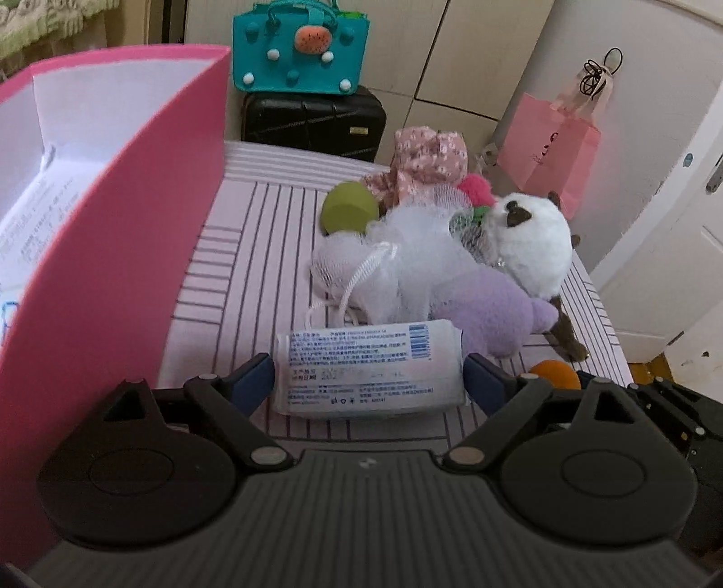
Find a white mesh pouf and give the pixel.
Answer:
[407, 253]

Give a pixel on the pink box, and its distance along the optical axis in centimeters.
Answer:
(136, 235), 10.5 centimeters

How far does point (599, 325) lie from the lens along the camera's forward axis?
0.259 metres

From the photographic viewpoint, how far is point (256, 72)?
2.012 feet

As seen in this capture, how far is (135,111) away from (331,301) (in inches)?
8.10

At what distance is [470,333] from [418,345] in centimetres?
4.4

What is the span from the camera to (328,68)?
0.642m

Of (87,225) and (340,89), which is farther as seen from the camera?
(340,89)

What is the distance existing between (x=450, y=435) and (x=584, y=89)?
2.890 feet

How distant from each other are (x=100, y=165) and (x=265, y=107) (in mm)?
527

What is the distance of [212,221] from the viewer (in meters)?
0.214

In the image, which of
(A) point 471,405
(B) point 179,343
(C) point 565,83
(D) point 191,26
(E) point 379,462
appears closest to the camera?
(E) point 379,462

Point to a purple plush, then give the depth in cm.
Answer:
[488,308], 17.8 cm

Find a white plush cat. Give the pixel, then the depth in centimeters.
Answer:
(533, 244), 21.3 centimeters

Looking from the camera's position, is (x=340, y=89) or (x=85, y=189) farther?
(x=340, y=89)

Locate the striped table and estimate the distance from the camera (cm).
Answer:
[253, 253], 20.7 cm

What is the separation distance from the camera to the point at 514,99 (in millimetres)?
943

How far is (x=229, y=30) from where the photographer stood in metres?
0.636

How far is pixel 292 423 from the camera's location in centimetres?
14.7

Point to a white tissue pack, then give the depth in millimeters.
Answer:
(371, 367), 135 millimeters

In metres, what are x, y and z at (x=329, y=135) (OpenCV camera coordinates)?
(-0.083, -0.337, 0.740)

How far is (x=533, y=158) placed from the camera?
780 millimetres

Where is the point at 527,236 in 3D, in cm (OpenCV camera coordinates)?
(11.2, -2.9, 21.4)
